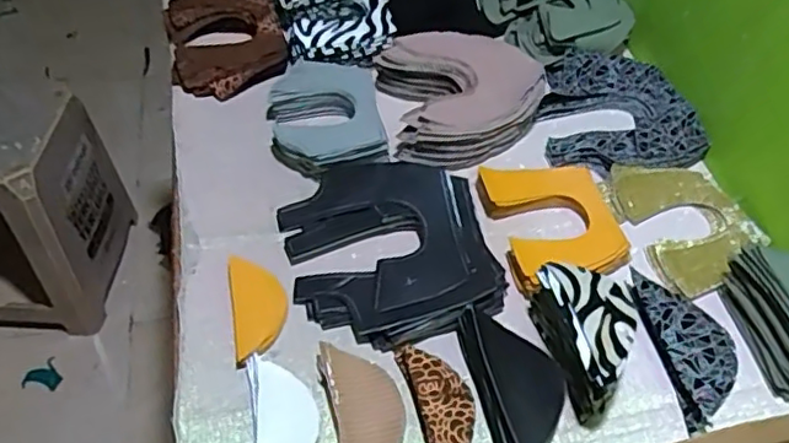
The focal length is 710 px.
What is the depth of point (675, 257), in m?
0.744
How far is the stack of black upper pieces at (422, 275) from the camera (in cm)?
68.5
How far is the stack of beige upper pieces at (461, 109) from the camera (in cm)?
83.2
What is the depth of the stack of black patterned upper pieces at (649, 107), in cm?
85.7
